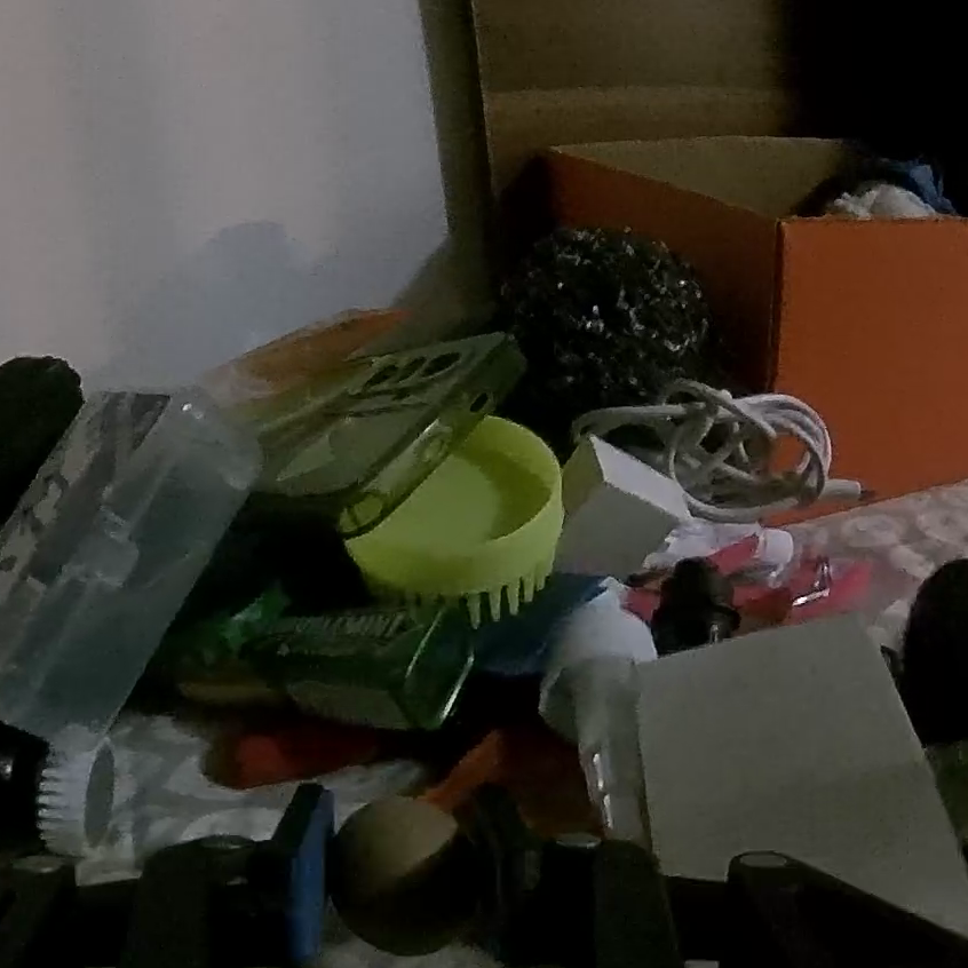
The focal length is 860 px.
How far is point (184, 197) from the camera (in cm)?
33.7
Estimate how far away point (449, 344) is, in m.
0.21
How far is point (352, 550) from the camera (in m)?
0.20
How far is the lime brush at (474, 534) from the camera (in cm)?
20.9
